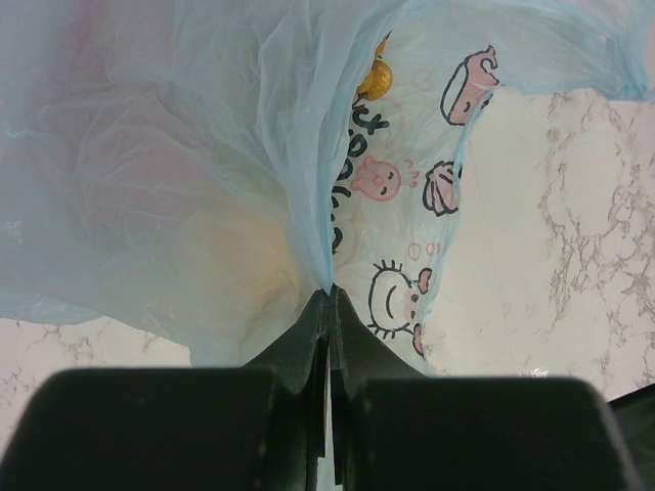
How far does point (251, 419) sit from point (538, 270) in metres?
0.394

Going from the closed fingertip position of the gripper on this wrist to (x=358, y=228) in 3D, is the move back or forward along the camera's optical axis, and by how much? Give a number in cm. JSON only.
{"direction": "forward", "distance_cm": 16.2}

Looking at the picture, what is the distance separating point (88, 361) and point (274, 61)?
0.863 ft

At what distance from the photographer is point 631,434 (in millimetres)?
419

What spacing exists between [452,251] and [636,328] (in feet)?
0.738

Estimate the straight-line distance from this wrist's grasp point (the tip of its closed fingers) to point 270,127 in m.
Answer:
0.158

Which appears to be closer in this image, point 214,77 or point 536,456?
point 536,456

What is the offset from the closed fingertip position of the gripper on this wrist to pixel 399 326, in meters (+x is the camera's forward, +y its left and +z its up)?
(0.147, -0.050, -0.040)

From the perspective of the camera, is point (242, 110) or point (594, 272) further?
point (594, 272)

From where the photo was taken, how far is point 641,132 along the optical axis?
1.224 ft

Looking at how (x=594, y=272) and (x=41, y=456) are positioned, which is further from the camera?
(x=594, y=272)

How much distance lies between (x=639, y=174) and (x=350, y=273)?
0.302 m

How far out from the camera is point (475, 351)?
0.372 meters

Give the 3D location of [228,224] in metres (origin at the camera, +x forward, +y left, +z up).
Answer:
(0.291, 0.076, 0.016)

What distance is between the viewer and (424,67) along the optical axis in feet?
0.992

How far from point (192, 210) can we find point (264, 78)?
0.345 ft

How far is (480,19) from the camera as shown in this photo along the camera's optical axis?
0.299 metres

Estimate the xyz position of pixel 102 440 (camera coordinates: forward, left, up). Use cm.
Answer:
(3.0, 1.8, -1.5)

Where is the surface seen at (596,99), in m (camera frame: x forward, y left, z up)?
(0.359, -0.238, 0.134)

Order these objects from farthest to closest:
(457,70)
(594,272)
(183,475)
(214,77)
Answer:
(594,272) > (457,70) > (214,77) > (183,475)

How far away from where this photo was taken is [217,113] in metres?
0.280

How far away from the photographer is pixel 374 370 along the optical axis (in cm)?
7.9

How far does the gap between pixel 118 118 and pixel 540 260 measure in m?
0.370

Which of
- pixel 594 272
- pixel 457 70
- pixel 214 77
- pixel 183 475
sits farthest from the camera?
pixel 594 272

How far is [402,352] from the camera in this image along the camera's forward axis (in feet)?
0.966

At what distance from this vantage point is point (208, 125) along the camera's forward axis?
0.282 meters

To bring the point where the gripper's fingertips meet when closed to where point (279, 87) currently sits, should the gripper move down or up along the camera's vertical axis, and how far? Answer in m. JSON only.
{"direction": "up", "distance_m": 0.125}
